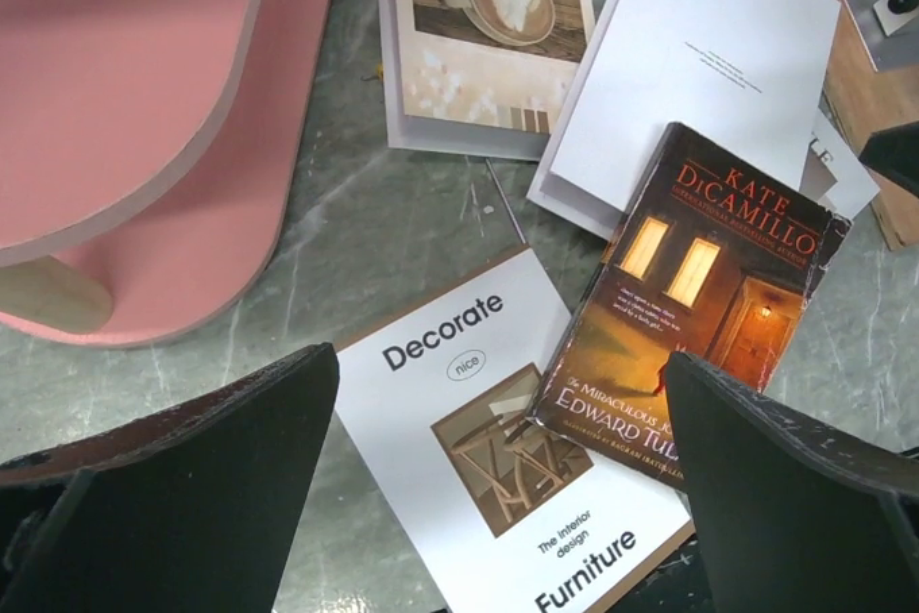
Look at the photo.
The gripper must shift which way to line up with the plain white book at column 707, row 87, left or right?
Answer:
Should be right.
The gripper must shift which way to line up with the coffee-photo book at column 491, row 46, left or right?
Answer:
Should be left.
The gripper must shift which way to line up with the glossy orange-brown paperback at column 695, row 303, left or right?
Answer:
Should be right.
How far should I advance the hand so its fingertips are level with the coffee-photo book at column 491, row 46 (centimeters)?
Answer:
Roughly 29.6 cm.
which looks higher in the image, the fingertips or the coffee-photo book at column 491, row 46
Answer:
The coffee-photo book at column 491, row 46 is higher in the image.
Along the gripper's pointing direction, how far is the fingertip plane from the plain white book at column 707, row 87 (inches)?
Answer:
11.2 in.
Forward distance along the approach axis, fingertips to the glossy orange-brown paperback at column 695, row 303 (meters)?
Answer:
0.139 m forward.
